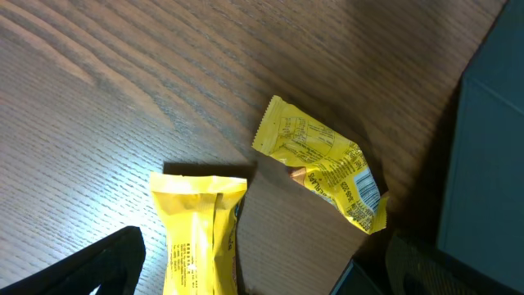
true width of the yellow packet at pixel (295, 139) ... 4cm.
